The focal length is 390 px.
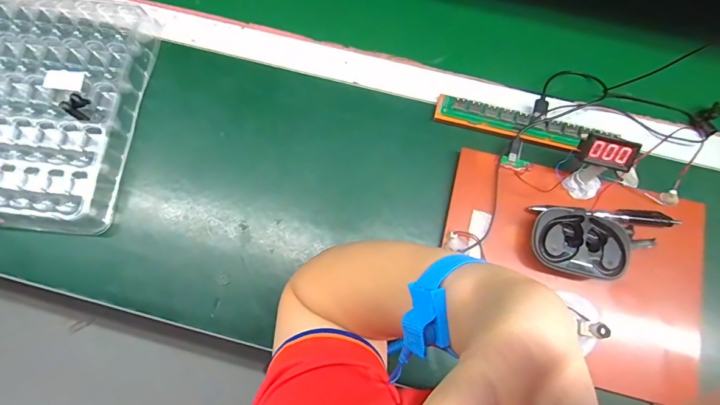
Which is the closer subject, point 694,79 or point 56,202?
point 56,202

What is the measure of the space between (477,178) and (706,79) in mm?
342

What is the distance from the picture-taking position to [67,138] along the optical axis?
407 mm

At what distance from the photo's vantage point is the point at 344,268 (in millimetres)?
284

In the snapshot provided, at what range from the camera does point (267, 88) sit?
1.478ft

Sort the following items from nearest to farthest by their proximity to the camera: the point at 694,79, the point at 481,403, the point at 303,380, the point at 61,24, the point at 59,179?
the point at 481,403
the point at 303,380
the point at 59,179
the point at 61,24
the point at 694,79

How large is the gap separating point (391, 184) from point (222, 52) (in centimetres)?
25.0

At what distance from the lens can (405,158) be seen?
435mm

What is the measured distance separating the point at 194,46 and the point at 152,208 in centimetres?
19.5

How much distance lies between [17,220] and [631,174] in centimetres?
63.5

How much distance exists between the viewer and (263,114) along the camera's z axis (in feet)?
1.470

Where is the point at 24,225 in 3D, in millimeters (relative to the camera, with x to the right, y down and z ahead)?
(-342, 23, 401)

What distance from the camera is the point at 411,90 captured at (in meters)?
0.450

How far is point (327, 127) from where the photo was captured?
44.7cm

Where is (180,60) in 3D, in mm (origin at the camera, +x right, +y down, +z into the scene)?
(-210, -166, 458)

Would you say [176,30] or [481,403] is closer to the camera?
[481,403]

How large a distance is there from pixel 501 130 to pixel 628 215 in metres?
0.150

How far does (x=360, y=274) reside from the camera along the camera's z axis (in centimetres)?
26.7

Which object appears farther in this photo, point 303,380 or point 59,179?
point 59,179

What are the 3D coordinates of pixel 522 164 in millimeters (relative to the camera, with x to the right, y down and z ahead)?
(170, -39, 412)

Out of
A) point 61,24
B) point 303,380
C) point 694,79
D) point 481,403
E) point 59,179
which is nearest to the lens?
point 481,403

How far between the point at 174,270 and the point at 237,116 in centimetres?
18.1

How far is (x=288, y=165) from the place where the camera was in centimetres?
44.2
